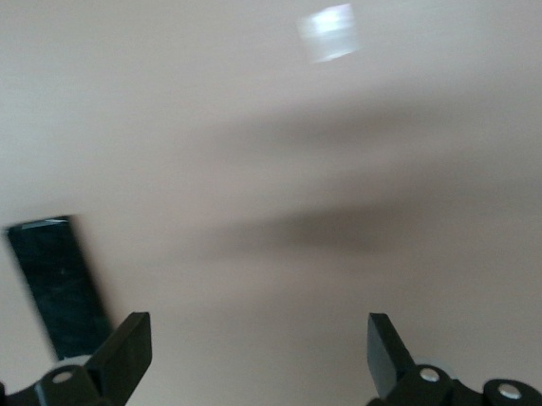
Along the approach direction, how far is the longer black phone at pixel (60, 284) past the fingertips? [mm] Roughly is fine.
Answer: 173 millimeters from the fingertips.
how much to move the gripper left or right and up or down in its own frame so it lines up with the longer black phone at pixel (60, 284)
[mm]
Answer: Move 199 millimeters left and 48 millimeters down.
